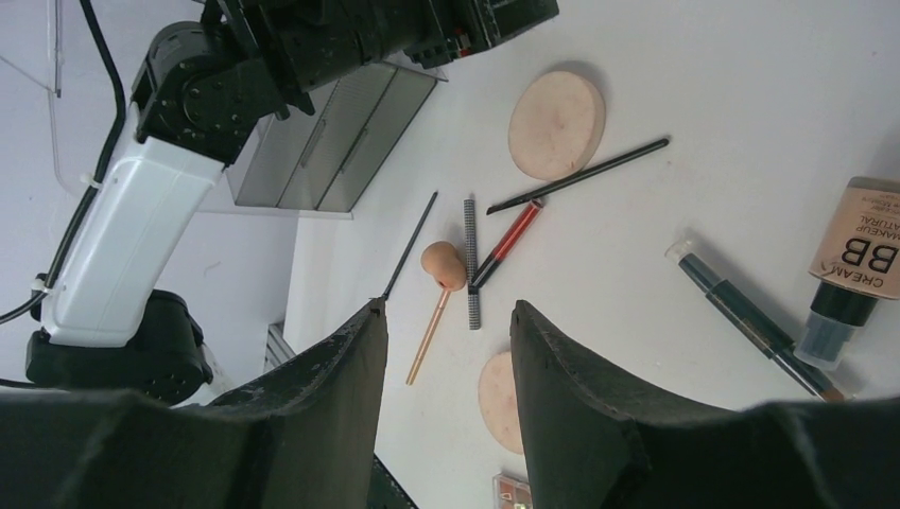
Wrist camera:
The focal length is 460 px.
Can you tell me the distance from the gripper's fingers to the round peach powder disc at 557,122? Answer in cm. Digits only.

26.7

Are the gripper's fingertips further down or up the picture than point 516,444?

up

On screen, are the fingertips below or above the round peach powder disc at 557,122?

below

